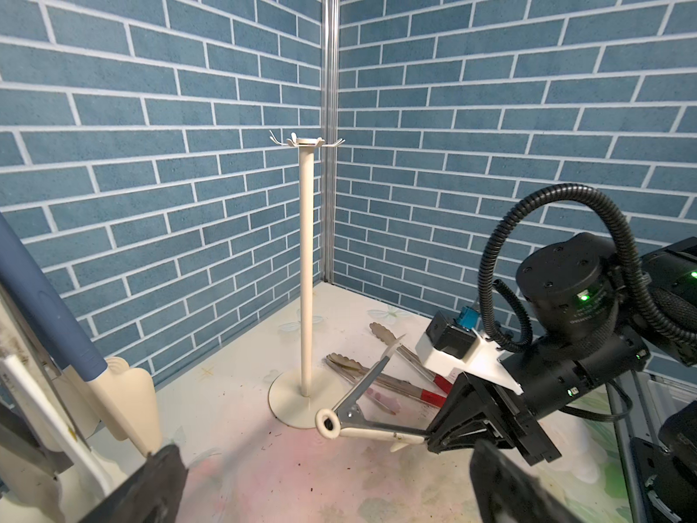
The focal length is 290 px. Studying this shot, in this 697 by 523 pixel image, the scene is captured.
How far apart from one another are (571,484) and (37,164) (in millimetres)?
833

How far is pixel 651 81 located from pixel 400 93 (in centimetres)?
43.3

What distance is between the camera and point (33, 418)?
0.454 feet

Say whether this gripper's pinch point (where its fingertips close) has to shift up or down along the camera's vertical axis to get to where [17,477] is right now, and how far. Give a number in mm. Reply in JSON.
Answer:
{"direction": "down", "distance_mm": 57}

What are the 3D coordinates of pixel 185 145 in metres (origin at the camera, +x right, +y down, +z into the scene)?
(-0.287, -0.189, 0.502)

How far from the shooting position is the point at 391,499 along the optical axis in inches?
15.35

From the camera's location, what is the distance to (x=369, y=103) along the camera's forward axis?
0.78 metres

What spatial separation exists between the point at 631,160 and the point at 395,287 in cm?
54.9

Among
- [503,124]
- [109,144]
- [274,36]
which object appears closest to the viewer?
[109,144]

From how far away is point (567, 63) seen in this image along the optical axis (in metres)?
0.58

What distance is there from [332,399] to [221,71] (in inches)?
23.35

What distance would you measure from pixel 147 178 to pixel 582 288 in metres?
0.57

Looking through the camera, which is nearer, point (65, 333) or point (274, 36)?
point (65, 333)

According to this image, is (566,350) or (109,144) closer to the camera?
(566,350)

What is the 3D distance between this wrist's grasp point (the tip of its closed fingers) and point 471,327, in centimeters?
20.9

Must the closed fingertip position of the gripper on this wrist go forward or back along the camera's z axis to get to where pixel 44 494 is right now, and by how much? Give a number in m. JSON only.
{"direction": "forward", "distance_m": 0.058}

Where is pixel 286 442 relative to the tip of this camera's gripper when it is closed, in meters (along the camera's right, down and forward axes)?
(-0.093, 0.215, 0.355)

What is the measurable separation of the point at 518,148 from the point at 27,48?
0.79 m

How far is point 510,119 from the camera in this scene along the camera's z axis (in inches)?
25.55

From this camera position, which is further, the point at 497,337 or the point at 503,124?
the point at 503,124

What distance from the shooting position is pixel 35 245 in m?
0.36

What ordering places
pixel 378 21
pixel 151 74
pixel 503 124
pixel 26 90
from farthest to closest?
pixel 378 21, pixel 503 124, pixel 151 74, pixel 26 90

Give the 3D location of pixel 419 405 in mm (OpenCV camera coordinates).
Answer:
(126, 248, 531)

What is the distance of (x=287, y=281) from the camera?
854mm

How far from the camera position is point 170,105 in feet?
1.53

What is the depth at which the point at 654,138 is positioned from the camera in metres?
0.56

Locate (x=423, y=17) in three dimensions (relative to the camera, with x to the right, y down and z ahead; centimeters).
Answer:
(15.4, -48.3, 66.7)
